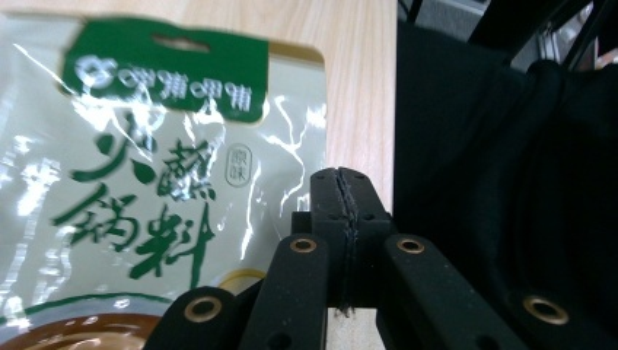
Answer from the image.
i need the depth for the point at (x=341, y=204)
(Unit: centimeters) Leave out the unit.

9

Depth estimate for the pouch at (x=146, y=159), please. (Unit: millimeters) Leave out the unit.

111

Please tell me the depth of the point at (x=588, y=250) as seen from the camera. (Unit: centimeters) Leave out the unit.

18

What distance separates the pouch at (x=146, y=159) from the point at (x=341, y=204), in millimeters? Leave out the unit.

72

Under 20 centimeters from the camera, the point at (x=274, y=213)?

yes

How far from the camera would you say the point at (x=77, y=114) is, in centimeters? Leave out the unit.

11

